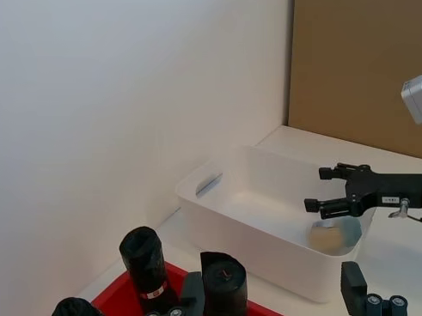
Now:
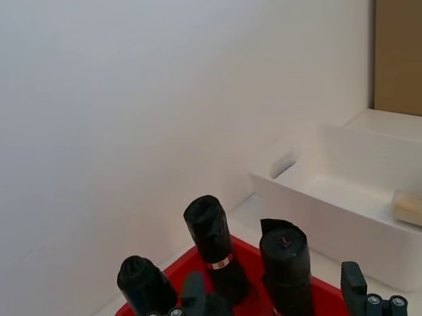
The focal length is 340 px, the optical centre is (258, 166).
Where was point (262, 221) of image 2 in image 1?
[202, 254]
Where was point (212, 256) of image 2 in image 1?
[148, 287]
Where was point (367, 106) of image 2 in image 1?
[281, 122]
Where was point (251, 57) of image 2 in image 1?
[179, 78]
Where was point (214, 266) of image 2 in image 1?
[149, 296]
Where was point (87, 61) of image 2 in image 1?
[5, 84]
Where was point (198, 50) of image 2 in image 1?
[128, 72]
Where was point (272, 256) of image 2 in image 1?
[215, 289]
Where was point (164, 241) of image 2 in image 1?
[85, 267]
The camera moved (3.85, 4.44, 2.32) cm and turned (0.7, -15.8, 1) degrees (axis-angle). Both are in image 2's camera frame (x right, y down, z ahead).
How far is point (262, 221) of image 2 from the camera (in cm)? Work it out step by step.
In image 1: (202, 254)
Lens distortion: small
Corrected for the turn = (202, 254) rotated by (-0.7, 15.8, -1) degrees = (298, 258)
Disparity in y = 258 − 221 = 37 px
Pixels from centre = 258 − 166 = 92 px
Depth = (focal length × move down − pixels from centre × move ahead) ÷ disparity = (340 × 4.44 − 92 × 2.32) ÷ 37 = (1509.6 − 213.44) ÷ 37 = 1296.16 ÷ 37 = 35.0 cm
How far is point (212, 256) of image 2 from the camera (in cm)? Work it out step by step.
In image 1: (148, 287)
Lens distortion: small
Corrected for the turn = (148, 287) rotated by (-0.7, 15.8, -1) degrees = (247, 287)
Disparity in x = 247 − 212 = 35 px
Pixels from centre = 247 − 258 = -11 px
Depth = (focal length × move right − pixels from centre × move ahead) ÷ disparity = (340 × 3.85 − (-11) × 2.32) ÷ 35 = (1309 − (-25.52)) ÷ 35 = 1334.52 ÷ 35 = 38.1 cm
